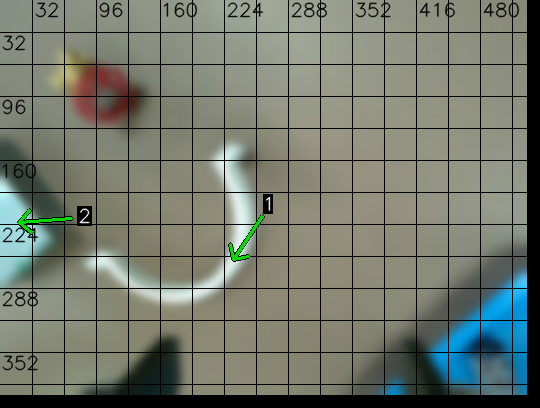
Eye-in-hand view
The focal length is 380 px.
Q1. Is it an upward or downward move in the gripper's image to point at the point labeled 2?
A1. up

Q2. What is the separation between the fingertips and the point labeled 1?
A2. 18.2cm

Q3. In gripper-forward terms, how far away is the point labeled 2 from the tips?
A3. 19.4cm

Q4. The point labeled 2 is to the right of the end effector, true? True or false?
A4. false

